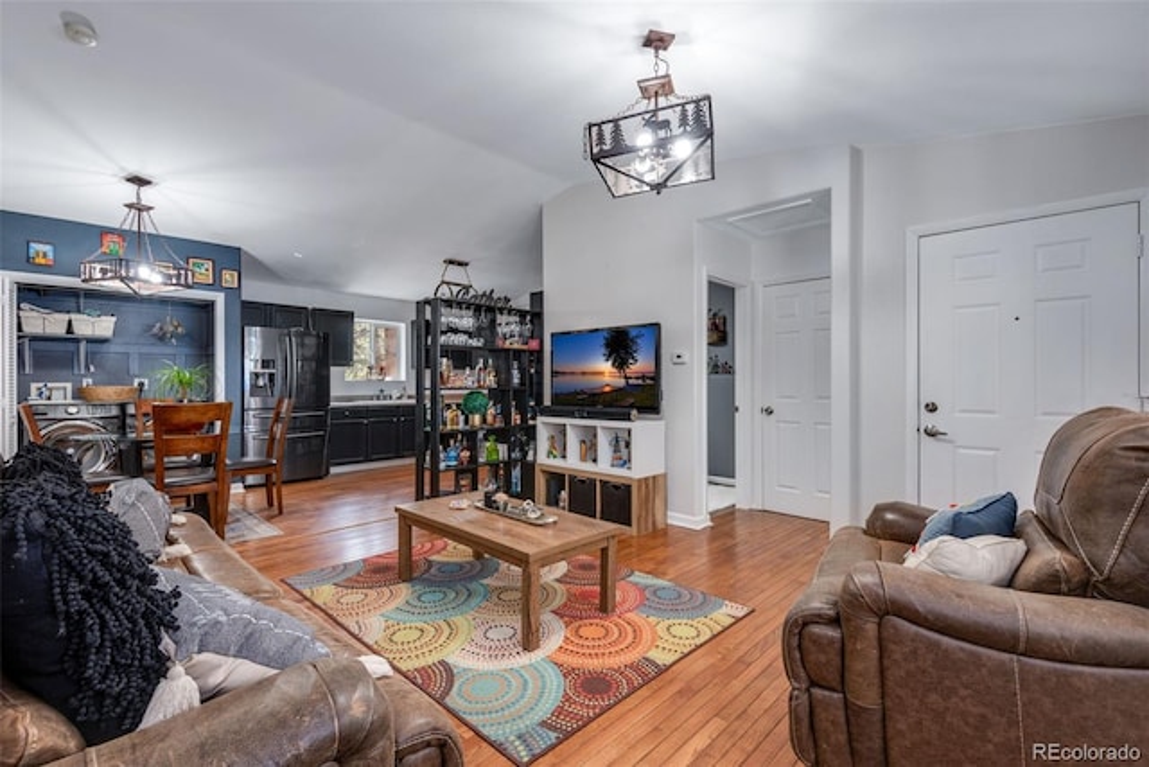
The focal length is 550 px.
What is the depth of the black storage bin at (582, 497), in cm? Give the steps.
Endpoints: (582, 476), (582, 515)
Real size ≈ 31.0 cm
Size in pixels = 515 - 476 = 39 px
Distance from the camera = focal length · real size / size in pixels = 550 · 31.0 / 39 = 437.2 cm
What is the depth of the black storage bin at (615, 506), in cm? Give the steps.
Endpoints: (616, 482), (616, 523)
Real size ≈ 31.1 cm
Size in pixels = 523 - 482 = 41 px
Distance from the camera = focal length · real size / size in pixels = 550 · 31.1 / 41 = 417.2 cm
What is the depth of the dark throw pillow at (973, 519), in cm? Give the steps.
Endpoints: (925, 523), (1017, 514)
Real size ≈ 29.7 cm
Size in pixels = √((1017 - 925)² + (523 - 514)²) = 92 px
Distance from the camera = focal length · real size / size in pixels = 550 · 29.7 / 92 = 177.6 cm
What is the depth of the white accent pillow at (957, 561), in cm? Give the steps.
Endpoints: (908, 552), (1021, 564)
Real size ≈ 30.2 cm
Size in pixels = √((1021 - 908)² + (564 - 552)²) = 114 px
Distance from the camera = focal length · real size / size in pixels = 550 · 30.2 / 114 = 145.7 cm
